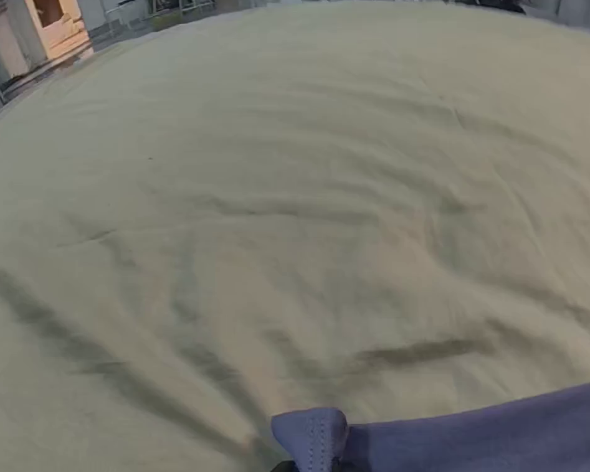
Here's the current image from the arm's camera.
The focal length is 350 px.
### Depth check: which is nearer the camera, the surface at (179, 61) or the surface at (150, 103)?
the surface at (150, 103)

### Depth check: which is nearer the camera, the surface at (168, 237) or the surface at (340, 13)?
the surface at (168, 237)

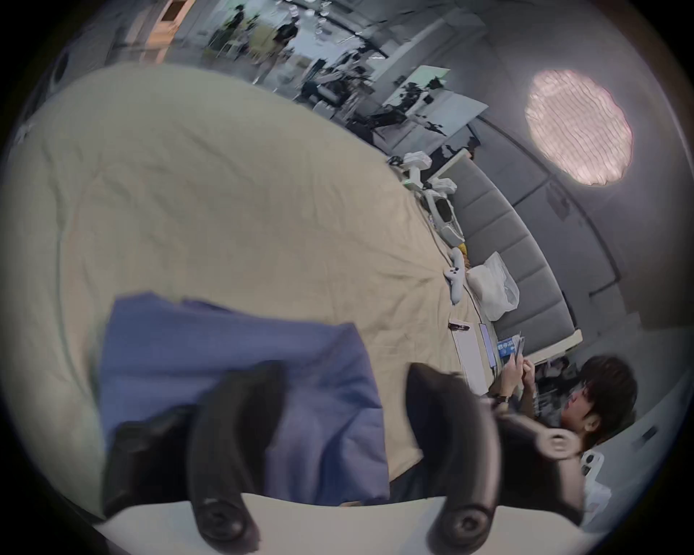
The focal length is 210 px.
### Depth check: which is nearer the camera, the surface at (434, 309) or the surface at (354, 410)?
the surface at (354, 410)

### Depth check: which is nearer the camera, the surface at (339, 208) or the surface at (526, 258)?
the surface at (339, 208)

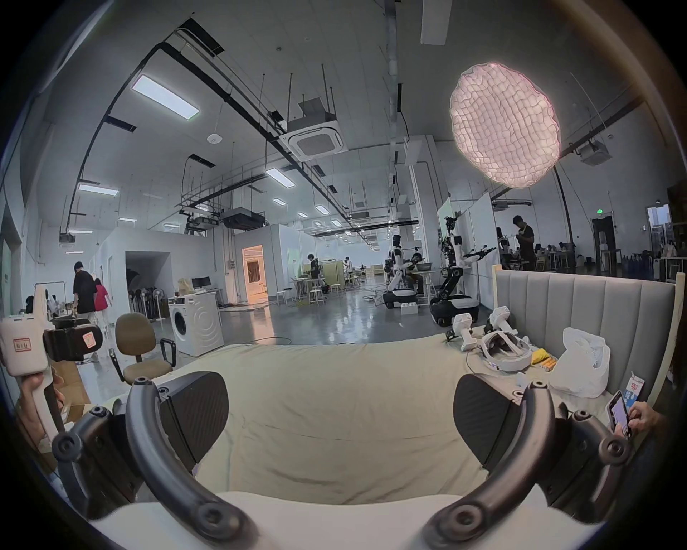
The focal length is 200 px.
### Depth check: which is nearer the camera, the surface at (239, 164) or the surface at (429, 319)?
the surface at (429, 319)

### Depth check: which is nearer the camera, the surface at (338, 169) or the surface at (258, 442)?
the surface at (258, 442)

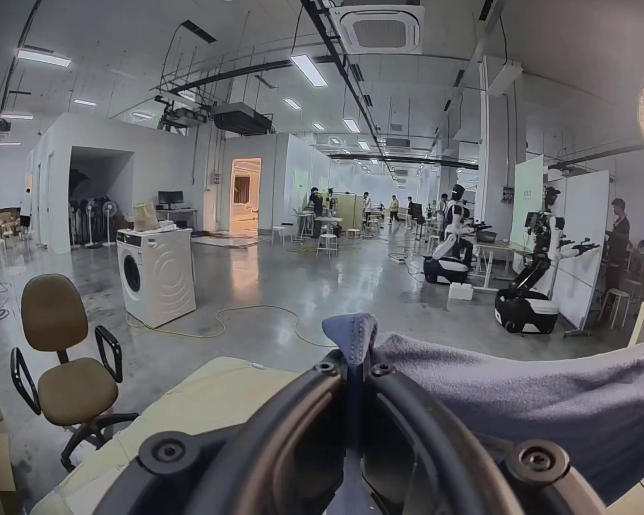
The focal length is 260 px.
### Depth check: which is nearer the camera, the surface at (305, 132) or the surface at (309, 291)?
the surface at (309, 291)

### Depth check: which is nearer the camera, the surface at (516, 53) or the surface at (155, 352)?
the surface at (155, 352)

